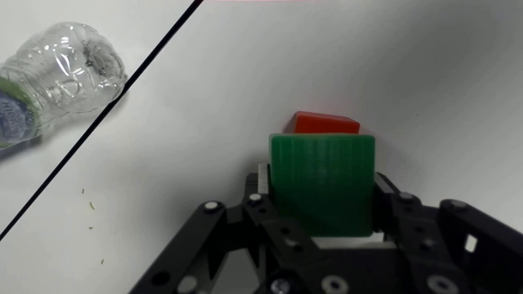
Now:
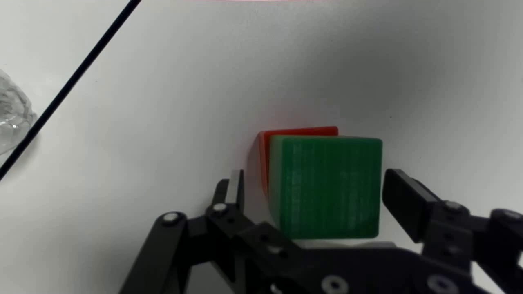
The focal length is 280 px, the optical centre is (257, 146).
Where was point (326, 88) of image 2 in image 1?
[362, 82]
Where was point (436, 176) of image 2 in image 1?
[451, 174]
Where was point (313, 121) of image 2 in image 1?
[345, 109]
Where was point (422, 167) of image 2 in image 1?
[439, 164]
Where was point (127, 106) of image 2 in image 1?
[193, 77]
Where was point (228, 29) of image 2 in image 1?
[283, 19]
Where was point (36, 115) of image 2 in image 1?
[127, 76]
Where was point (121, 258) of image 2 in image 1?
[177, 192]
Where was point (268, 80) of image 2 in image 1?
[311, 68]
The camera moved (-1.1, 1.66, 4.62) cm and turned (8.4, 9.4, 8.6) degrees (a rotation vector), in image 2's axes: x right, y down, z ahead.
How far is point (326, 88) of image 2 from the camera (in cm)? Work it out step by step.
Same point in image 1: (362, 82)
Lens distortion: small
With the camera's turn undone = (362, 82) rotated by (-8.4, -9.4, -8.6) degrees = (304, 115)
Disparity in y = 115 − 88 = 27 px
Pixels from centre = 115 − 146 = -31 px
Depth = (focal length × move down − pixels from centre × move ahead) / disparity = (280 × 1.66 − (-31) × 4.62) / 27 = (464.8 − (-143.22)) / 27 = 608.02 / 27 = 22.5 cm
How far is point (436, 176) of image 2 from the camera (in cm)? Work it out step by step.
Same point in image 1: (451, 174)
Lens distortion: small
With the camera's turn undone = (451, 174) rotated by (-8.4, -9.4, -8.6) degrees = (397, 187)
Disparity in x = 397 − 436 = -39 px
Pixels from centre = 397 − 257 = 140 px
Depth = (focal length × move right − pixels from centre × move ahead) / disparity = (280 × (-1.1) − 140 × 4.62) / (-39) = (-308 − 646.8) / (-39) = -954.8 / (-39) = 24.5 cm
